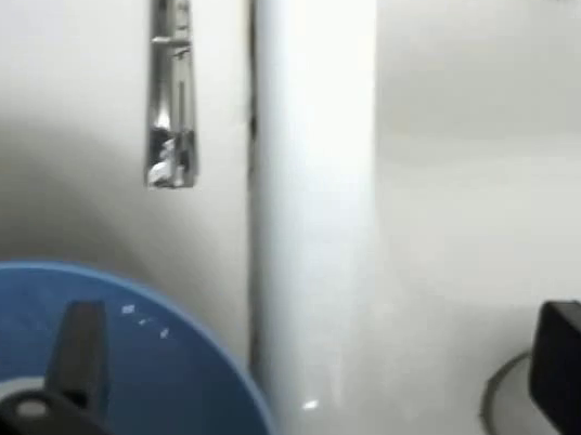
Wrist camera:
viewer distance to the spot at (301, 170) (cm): 30.6
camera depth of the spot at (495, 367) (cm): 33.2
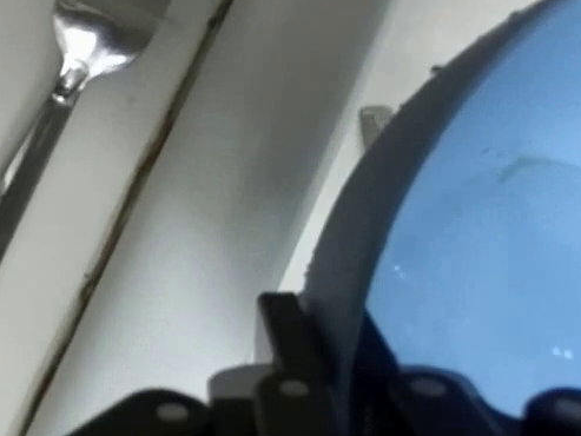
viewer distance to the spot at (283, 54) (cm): 24.5
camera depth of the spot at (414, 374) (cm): 13.7
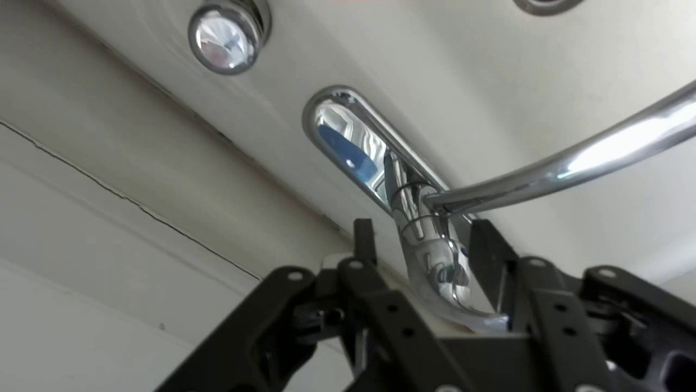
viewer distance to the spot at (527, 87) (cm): 37.8
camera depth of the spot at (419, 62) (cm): 31.3
